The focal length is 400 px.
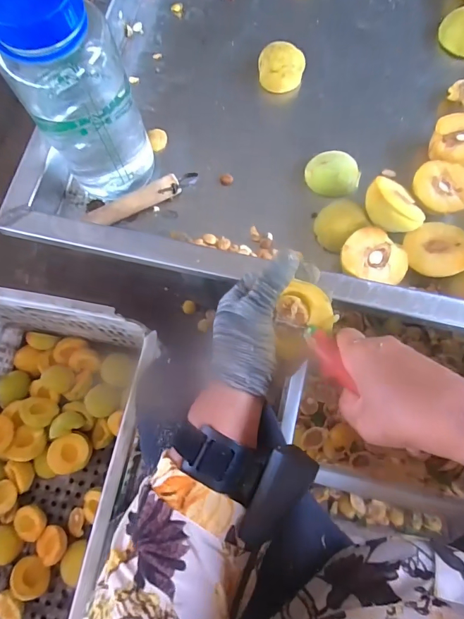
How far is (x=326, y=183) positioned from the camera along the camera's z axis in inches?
17.18

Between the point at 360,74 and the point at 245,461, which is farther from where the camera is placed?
the point at 360,74

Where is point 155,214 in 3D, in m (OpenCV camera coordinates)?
(-0.086, -0.107, 0.448)

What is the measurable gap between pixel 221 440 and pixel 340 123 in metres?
0.400

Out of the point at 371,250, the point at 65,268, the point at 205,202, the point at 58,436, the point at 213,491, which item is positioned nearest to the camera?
the point at 213,491

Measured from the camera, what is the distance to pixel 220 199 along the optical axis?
0.452m

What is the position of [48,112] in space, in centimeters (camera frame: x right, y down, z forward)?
(-17.2, -18.4, 37.3)

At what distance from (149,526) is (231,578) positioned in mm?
82

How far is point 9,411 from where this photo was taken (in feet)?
2.376

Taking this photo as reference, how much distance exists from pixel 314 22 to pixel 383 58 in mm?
99

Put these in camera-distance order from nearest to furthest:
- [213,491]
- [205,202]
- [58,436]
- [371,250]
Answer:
[213,491] → [371,250] → [205,202] → [58,436]

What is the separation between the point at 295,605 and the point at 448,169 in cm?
43.5

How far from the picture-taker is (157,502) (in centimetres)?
27.1

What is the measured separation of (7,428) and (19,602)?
27.7 centimetres

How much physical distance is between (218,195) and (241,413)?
260mm

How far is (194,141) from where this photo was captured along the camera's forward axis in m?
0.474

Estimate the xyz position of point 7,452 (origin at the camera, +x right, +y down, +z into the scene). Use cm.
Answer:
(-39.3, 25.0, 69.7)

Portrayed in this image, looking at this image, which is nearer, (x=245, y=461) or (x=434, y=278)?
(x=245, y=461)

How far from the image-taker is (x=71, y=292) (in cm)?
85.8

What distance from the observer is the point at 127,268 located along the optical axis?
0.836 metres

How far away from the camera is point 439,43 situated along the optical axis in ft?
1.643

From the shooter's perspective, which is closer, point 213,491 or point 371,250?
point 213,491

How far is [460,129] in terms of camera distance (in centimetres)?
43.3
